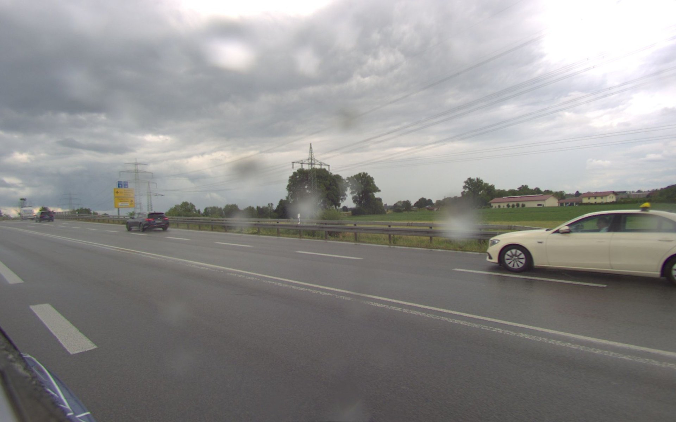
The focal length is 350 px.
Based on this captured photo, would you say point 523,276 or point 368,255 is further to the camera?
point 368,255

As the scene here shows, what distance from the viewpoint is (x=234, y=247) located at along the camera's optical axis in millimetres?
15066

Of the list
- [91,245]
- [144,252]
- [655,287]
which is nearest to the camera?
[655,287]

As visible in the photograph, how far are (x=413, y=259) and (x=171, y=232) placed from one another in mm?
21233

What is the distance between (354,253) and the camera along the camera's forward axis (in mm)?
12084

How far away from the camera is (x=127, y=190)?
152ft

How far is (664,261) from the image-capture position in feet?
21.5

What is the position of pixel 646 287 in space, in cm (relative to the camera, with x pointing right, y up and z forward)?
(594, -144, 665)

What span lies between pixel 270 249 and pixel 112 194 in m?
40.2

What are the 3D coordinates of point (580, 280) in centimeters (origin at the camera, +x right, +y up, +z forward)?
(518, -144, 734)

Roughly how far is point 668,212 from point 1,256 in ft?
67.7

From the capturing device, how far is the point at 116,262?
1104 centimetres

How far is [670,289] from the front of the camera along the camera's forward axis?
650 centimetres

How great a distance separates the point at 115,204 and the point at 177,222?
25996 mm

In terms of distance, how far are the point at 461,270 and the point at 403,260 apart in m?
2.12

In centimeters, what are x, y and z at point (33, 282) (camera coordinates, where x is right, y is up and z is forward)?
(-682, -161, 801)

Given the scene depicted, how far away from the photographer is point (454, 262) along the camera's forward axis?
9.81 metres

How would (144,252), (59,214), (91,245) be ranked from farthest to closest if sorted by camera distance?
(59,214) > (91,245) > (144,252)

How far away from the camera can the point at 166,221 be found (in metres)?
25.0

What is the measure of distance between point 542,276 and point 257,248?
410 inches

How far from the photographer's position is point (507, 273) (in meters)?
8.00

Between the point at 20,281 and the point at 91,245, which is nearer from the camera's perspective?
the point at 20,281

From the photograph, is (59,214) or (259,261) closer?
(259,261)
